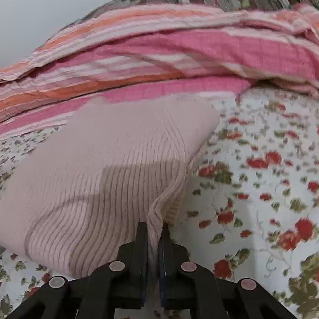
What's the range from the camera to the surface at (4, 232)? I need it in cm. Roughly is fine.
Around 12cm.
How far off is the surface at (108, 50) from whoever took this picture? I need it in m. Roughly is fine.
It's roughly 0.36m from the lens.
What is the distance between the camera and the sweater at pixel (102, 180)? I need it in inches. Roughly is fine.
It's 6in away.
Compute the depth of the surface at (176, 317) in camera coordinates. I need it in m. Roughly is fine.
Looks like 0.08m.
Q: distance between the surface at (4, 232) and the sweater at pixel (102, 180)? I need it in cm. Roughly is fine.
I get 10cm.
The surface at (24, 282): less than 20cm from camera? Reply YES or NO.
YES
